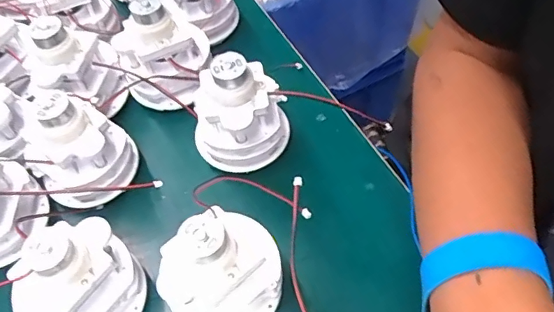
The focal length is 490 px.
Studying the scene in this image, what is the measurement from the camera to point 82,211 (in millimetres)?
348

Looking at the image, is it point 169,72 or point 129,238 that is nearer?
point 129,238

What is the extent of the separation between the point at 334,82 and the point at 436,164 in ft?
2.055

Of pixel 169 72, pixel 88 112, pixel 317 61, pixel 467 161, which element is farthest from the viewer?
pixel 317 61

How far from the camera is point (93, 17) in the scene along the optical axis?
43.0 centimetres

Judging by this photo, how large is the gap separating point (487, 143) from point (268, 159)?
14.9cm

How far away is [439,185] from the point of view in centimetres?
28.2

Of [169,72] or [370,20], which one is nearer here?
[169,72]

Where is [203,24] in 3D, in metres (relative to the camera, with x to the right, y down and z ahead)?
(-0.062, -0.111, 0.415)

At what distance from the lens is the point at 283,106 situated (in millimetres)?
386

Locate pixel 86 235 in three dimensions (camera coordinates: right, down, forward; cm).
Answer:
(-10.8, 4.5, 27.4)

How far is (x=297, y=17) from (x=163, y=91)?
413 mm

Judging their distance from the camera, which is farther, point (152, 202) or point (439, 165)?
point (152, 202)

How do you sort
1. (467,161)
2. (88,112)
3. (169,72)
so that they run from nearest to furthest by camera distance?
(467,161) < (88,112) < (169,72)

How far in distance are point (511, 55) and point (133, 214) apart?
26.4 cm

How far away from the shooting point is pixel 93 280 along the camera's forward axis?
265 millimetres

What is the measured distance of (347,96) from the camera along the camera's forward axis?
99.6 centimetres

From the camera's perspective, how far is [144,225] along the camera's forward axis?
13.73 inches

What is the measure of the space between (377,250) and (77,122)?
0.216 meters

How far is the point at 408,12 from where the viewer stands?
888mm

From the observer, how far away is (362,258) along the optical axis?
13.01 inches

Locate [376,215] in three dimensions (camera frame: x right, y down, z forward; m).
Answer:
(0.069, 0.042, 0.345)

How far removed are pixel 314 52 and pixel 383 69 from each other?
9.27 inches
